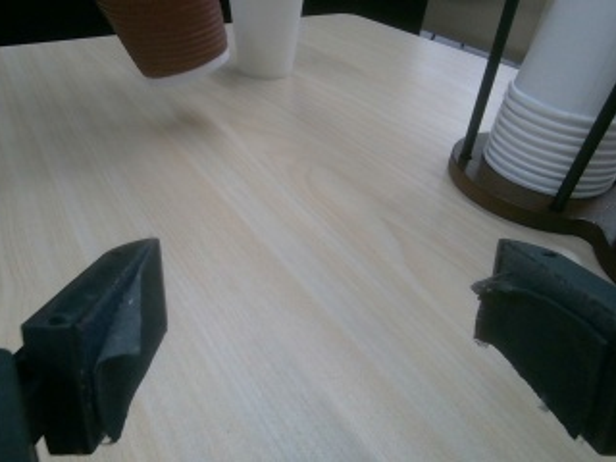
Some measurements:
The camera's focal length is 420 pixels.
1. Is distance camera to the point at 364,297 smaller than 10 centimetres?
No.
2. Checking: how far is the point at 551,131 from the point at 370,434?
18.7 centimetres.
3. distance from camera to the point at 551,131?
23.1 centimetres.
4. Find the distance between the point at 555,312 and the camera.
7.8 centimetres.
